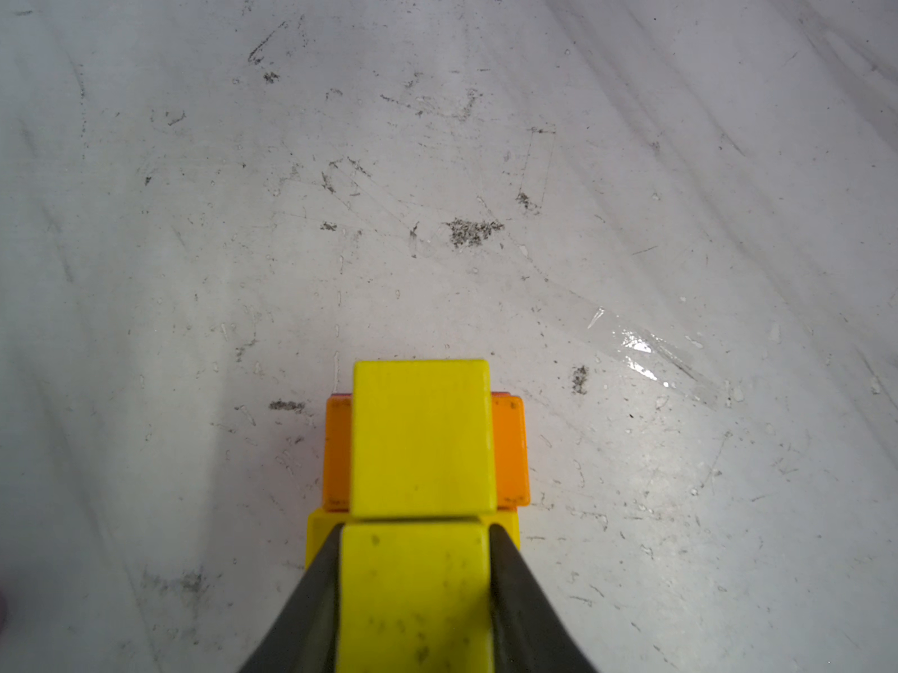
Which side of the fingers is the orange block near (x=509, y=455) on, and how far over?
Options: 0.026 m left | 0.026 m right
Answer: 0.026 m right
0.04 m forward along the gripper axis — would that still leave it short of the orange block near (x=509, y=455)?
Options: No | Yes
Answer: No
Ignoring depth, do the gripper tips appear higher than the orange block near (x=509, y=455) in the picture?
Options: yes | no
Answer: no
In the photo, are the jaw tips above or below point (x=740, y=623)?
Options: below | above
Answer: above
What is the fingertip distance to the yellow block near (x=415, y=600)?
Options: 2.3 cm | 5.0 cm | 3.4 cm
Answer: 2.3 cm
